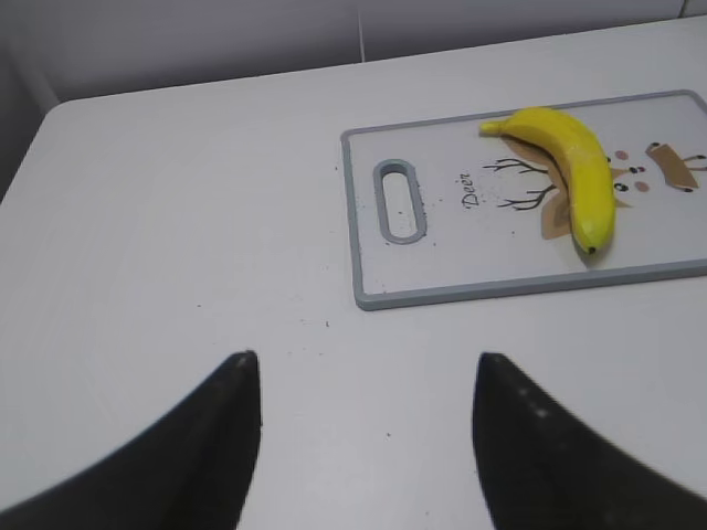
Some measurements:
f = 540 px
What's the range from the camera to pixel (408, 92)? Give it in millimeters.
Depth: 619 millimeters.
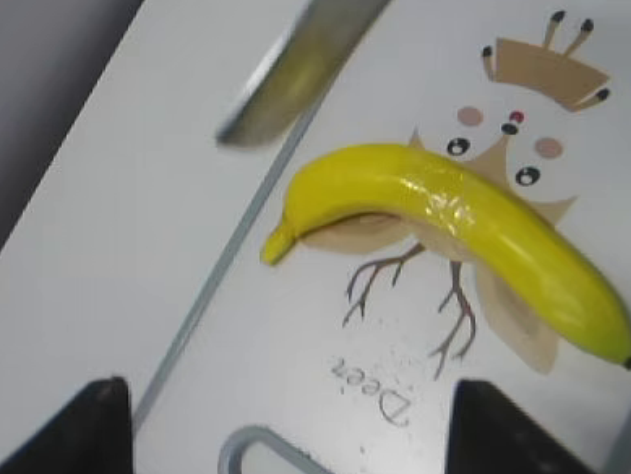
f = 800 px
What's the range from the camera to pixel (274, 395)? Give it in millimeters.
Depth: 419 millimeters.
